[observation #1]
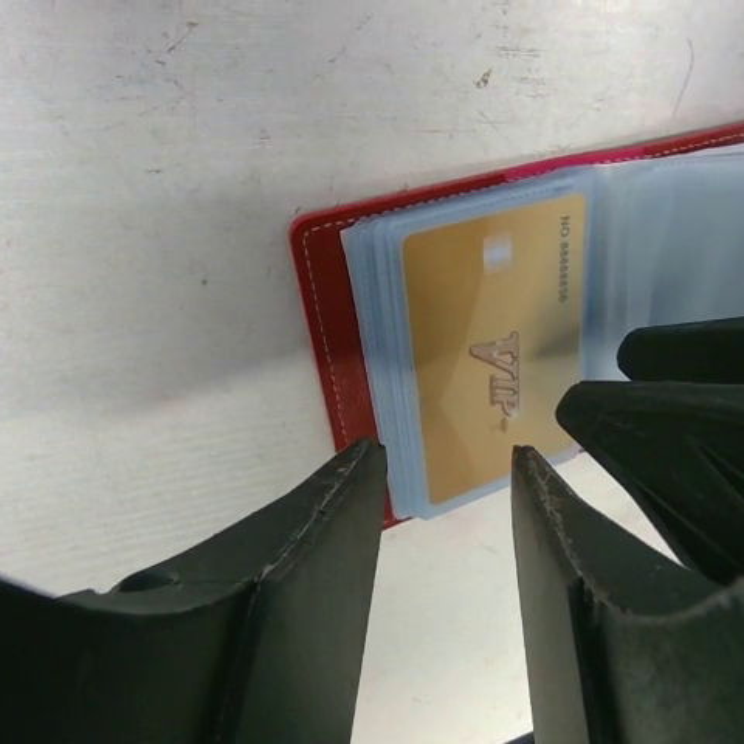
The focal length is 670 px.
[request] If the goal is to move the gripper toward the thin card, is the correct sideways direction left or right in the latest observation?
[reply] right
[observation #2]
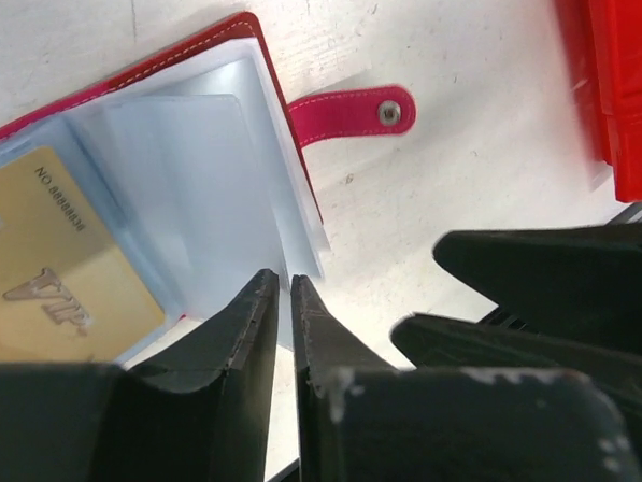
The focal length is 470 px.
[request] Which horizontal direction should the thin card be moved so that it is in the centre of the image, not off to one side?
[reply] right
